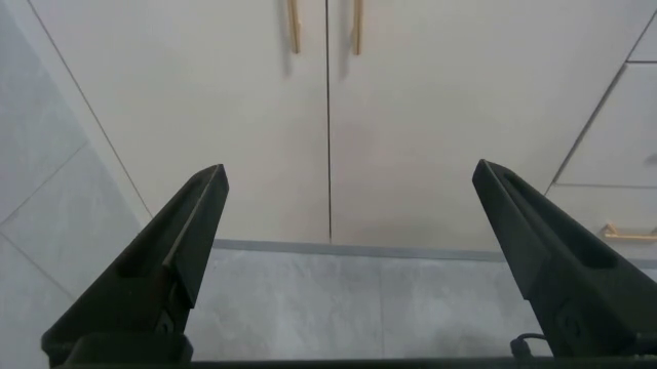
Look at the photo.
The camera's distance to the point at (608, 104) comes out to forty-eight centimetres.
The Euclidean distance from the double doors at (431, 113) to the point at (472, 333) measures forty-nine centimetres.
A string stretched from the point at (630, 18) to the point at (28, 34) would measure seventy-eight centimetres.
